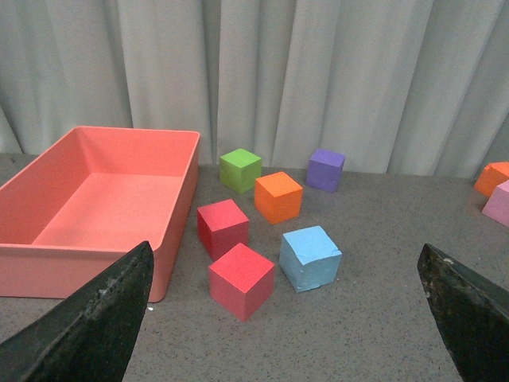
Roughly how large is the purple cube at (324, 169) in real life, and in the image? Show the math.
True size ≈ 7.9 cm
Opposite edges: (320, 188), (329, 151)
Size in the image = √((329 - 320)² + (188 - 151)²) = 38 px
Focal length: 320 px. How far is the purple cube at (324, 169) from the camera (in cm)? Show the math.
Distance = focal length · true size / size in the image = 320 · 7.9 / 38 = 66.5 cm
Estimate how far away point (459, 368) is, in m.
0.083
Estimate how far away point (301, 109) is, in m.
0.642
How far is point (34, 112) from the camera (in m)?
0.686
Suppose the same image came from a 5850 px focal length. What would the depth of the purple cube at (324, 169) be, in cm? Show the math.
Distance = focal length · true size / size in the image = 5850 · 7.9 / 38 = 1216.2 cm
